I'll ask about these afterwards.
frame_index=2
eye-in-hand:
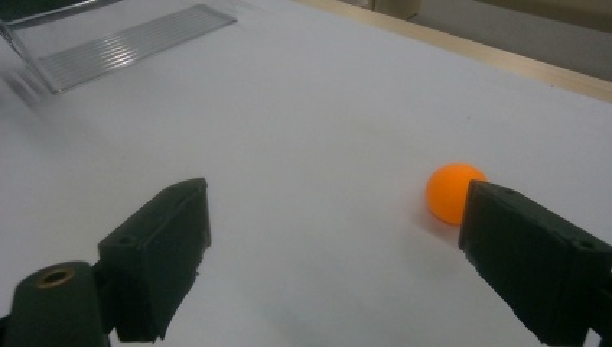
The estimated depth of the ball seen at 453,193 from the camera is 20.1 centimetres.
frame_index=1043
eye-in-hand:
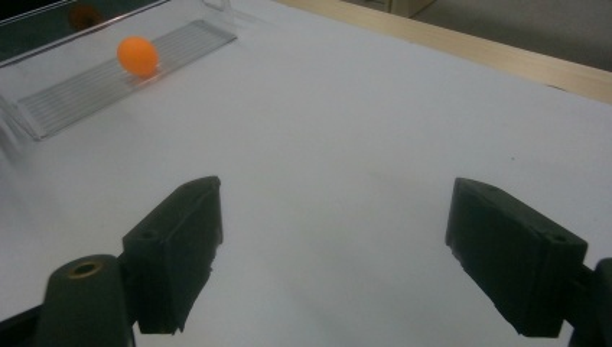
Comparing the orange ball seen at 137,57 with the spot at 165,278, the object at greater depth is the orange ball seen at 137,57.
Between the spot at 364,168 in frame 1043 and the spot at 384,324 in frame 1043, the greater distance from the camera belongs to the spot at 364,168 in frame 1043.
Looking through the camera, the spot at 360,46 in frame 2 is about 40.1 centimetres away.
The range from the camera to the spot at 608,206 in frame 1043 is 21.2 centimetres.
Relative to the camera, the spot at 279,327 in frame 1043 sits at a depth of 17.9 centimetres.
